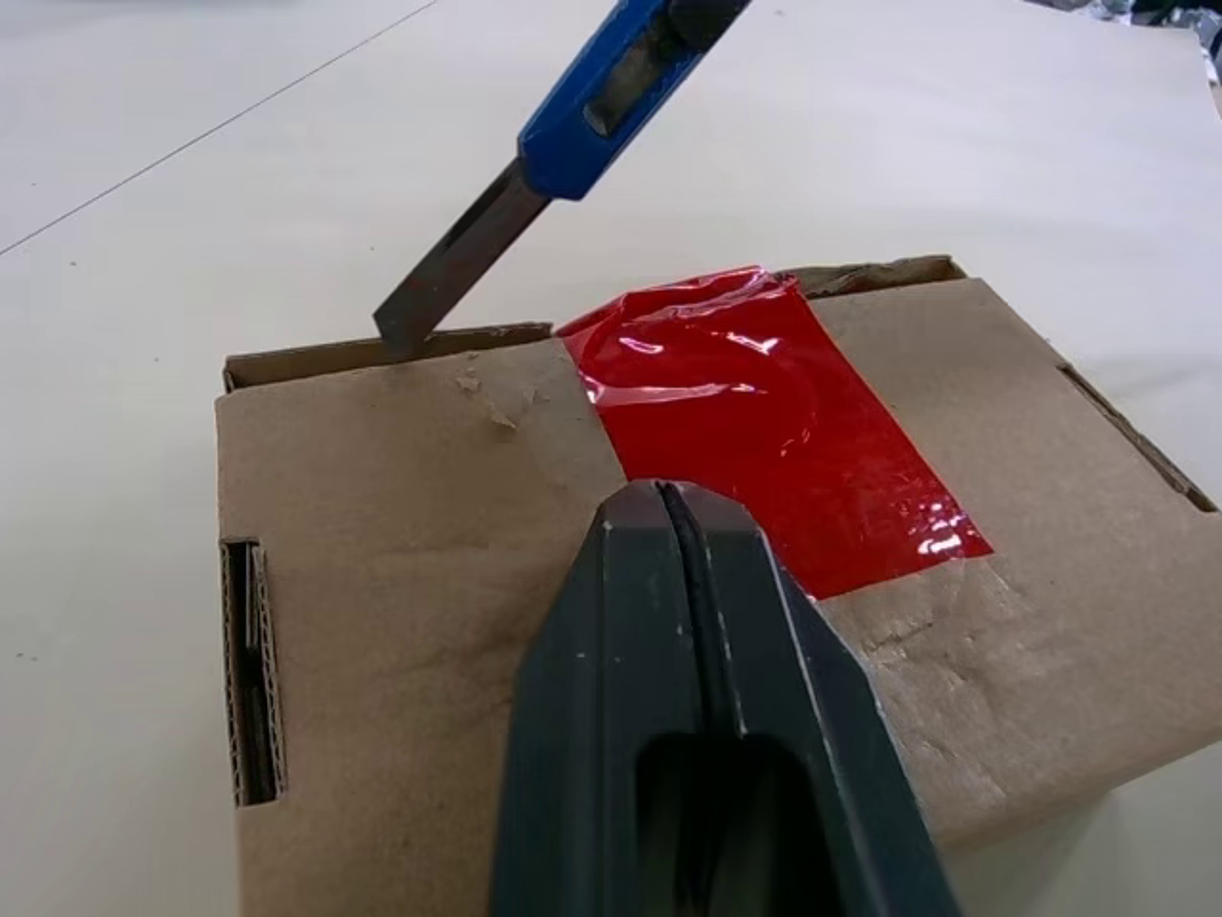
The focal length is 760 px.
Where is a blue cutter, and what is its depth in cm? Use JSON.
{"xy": [573, 138], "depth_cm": 11.2}
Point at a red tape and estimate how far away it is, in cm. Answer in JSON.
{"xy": [766, 421], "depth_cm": 11.9}
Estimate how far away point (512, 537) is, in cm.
10.1
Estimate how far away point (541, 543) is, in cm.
10.1
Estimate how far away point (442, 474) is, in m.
0.107
